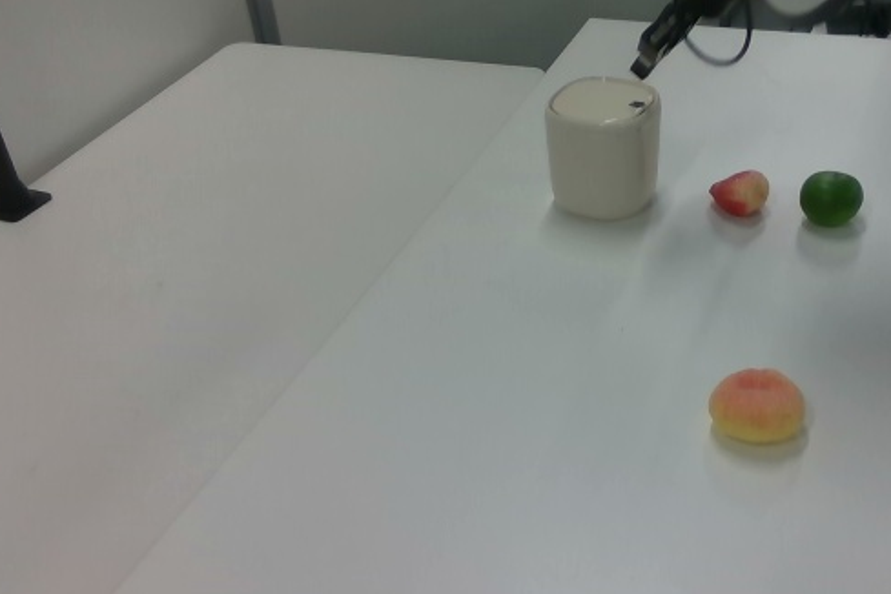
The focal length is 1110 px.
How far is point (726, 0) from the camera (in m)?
1.181
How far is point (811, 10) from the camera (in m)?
1.019
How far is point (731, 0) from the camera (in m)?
1.186
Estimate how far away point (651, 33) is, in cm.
120.8
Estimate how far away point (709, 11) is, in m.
1.191
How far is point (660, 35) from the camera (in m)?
1.209
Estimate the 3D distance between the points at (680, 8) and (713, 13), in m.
0.036
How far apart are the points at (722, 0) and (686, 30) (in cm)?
6.1
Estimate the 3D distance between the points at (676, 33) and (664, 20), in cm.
3.1
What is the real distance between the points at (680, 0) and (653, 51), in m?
0.065
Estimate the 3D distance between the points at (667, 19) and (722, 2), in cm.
6.2
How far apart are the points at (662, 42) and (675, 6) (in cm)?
4.0
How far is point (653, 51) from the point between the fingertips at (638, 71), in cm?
8.5
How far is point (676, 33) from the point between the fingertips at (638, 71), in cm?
9.0
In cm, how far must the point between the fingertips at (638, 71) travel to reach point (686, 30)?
10.1
